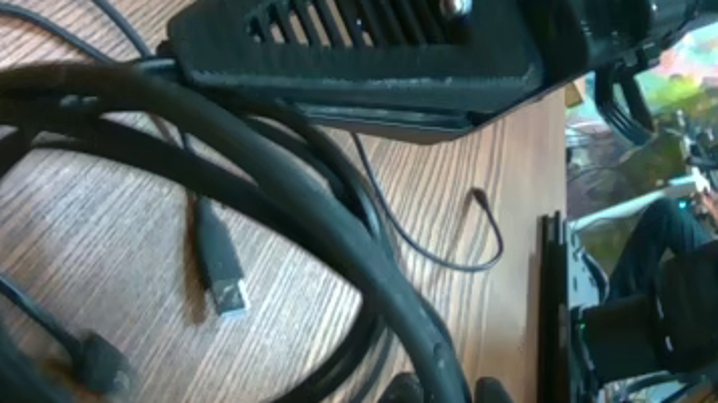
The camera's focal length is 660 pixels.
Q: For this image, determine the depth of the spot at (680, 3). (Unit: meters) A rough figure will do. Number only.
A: 0.14
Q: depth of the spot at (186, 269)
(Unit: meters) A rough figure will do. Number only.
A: 0.26
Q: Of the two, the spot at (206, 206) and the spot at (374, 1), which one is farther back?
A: spot at (206, 206)
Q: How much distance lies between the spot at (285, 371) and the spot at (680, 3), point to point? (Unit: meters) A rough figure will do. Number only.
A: 0.22
